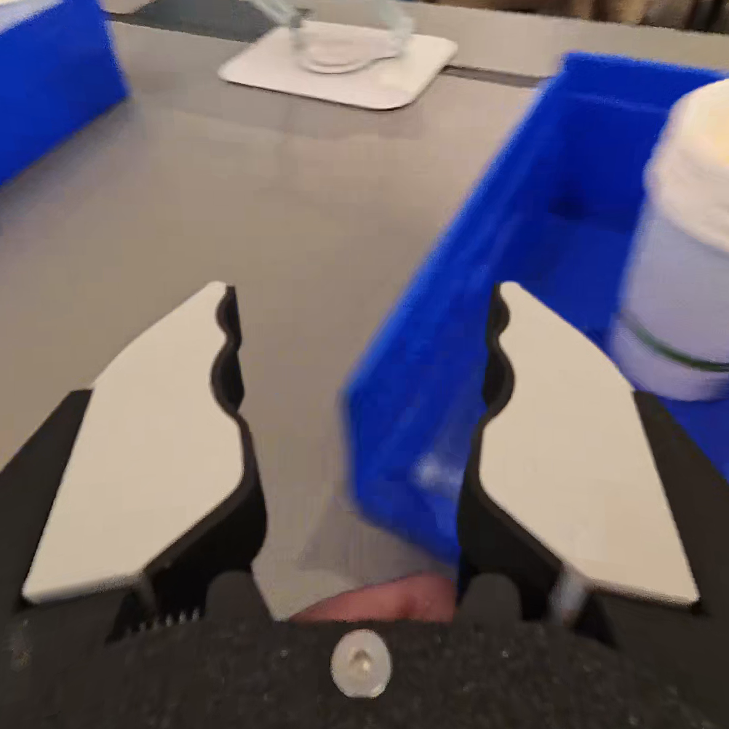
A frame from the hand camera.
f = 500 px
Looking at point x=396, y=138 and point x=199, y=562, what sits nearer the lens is point x=199, y=562.
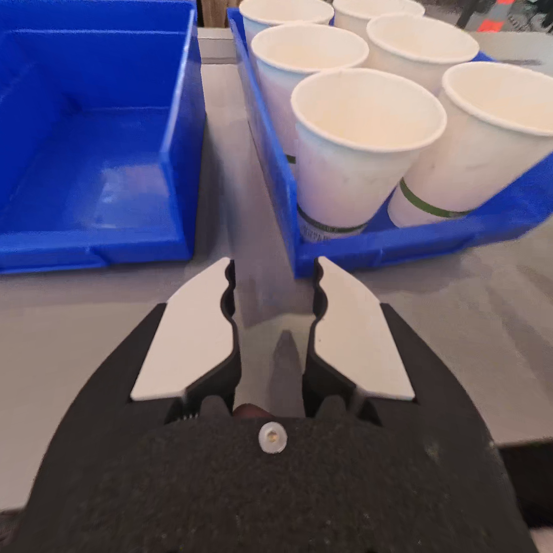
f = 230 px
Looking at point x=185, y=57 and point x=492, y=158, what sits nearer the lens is point x=492, y=158.
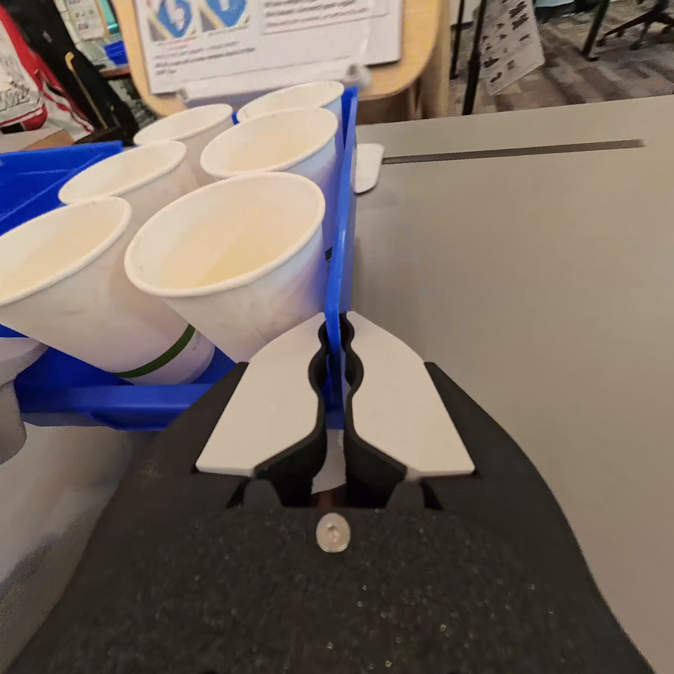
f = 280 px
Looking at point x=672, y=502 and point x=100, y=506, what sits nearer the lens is point x=672, y=502.
